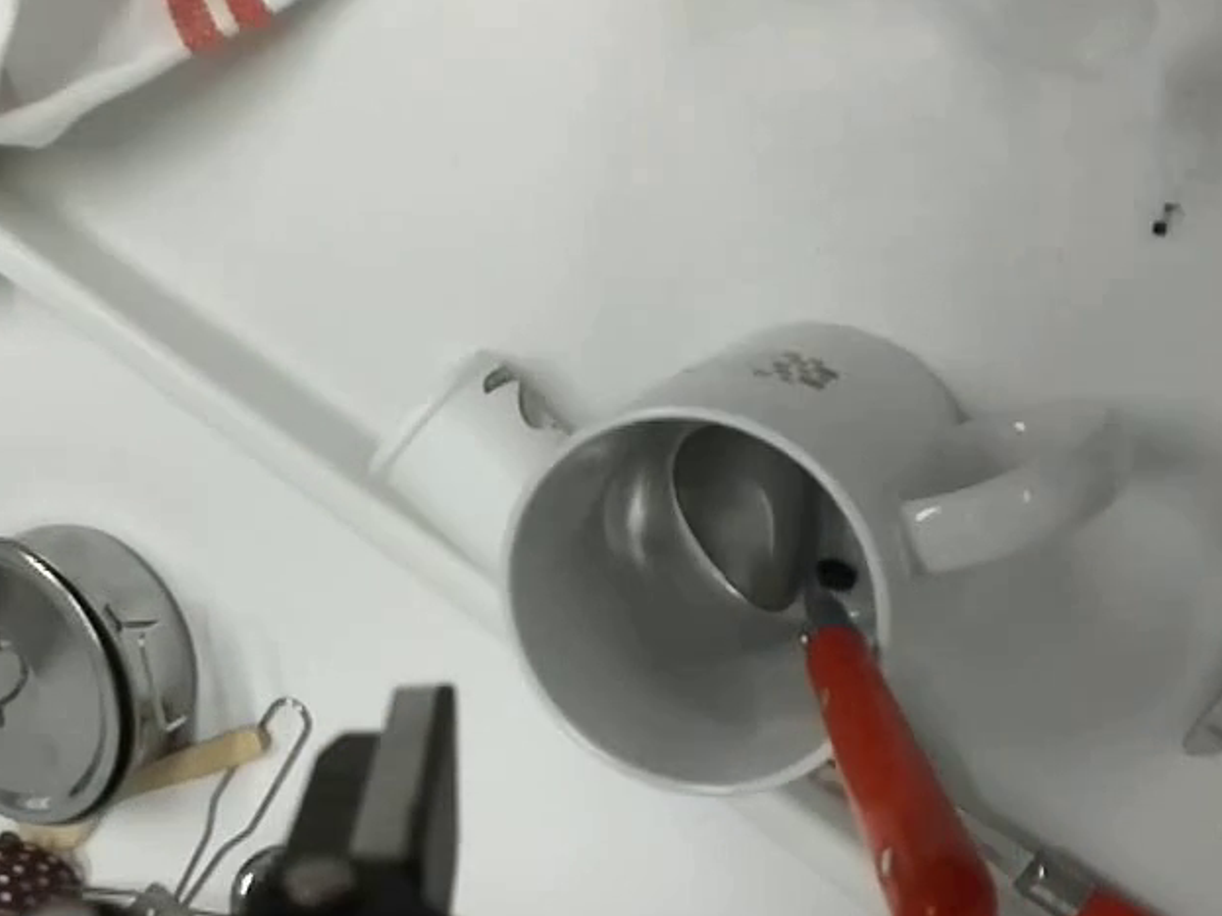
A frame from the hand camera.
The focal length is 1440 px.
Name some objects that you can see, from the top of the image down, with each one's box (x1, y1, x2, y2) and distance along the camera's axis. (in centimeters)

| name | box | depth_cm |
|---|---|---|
| white mug | [502, 324, 1130, 794] | 34.4 |
| white mug | [369, 351, 569, 573] | 36.7 |

